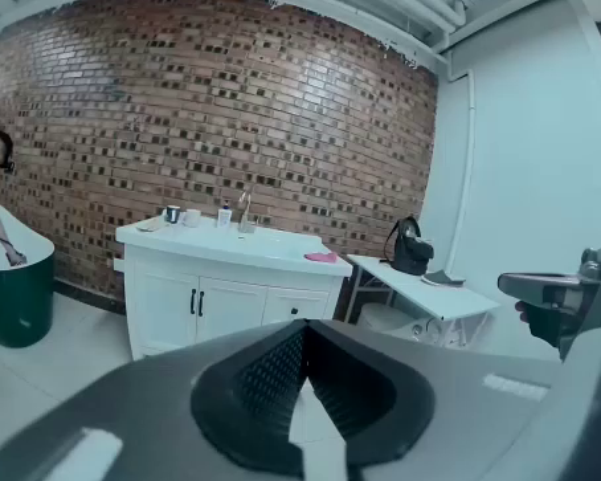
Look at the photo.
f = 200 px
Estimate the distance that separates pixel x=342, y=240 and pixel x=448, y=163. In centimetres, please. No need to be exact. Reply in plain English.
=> Around 108 centimeters.
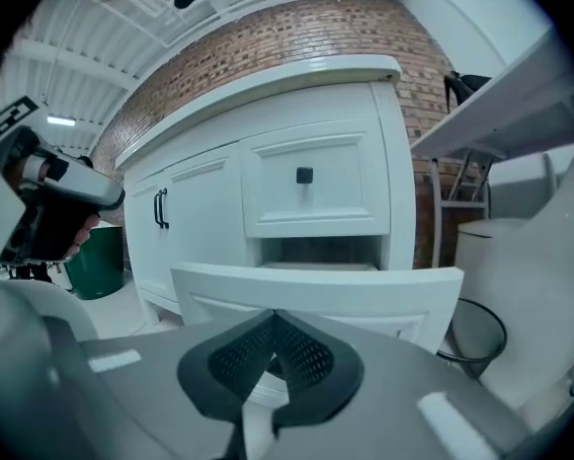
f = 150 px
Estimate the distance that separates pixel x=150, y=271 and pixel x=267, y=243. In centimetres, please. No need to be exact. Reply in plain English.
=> Around 50 centimeters.
